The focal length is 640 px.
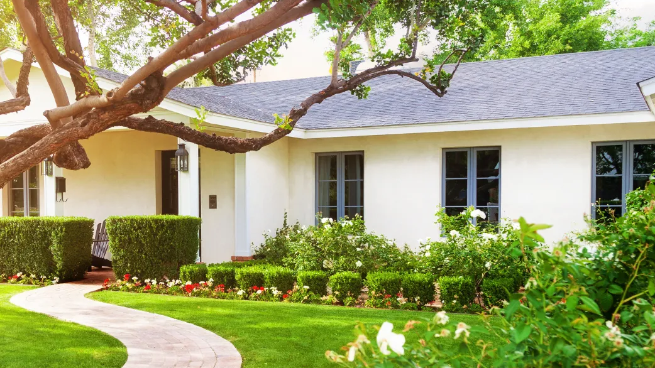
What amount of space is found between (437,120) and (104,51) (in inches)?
890

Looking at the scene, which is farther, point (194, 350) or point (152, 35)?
point (152, 35)

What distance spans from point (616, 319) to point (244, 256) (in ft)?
33.9

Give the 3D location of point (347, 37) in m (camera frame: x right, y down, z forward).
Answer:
(0.27, -2.33, 10.56)

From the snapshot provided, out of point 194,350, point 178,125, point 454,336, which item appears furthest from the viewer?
point 178,125

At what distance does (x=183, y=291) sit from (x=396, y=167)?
519 cm

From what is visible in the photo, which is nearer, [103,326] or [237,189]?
[103,326]

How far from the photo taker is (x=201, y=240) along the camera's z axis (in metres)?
14.5

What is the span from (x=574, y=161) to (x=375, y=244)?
4.12 metres

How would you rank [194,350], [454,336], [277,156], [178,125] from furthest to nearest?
[277,156] → [178,125] → [194,350] → [454,336]

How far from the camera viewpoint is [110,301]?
9.91 metres

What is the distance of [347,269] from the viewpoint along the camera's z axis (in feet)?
35.4

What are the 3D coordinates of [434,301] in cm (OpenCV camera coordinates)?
(164, 184, 1023)

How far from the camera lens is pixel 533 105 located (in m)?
12.9

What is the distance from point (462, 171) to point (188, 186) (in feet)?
17.8

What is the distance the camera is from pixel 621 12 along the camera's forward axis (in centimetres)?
3529

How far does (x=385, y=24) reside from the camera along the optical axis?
26.9 m

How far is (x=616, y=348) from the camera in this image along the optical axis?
1869mm

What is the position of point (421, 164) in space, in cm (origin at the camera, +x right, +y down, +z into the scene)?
(184, -37, 1339)

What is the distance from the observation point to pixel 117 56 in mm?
31344

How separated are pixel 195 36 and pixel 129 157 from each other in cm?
956

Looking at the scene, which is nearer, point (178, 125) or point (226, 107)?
point (178, 125)

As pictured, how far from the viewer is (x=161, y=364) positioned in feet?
20.3
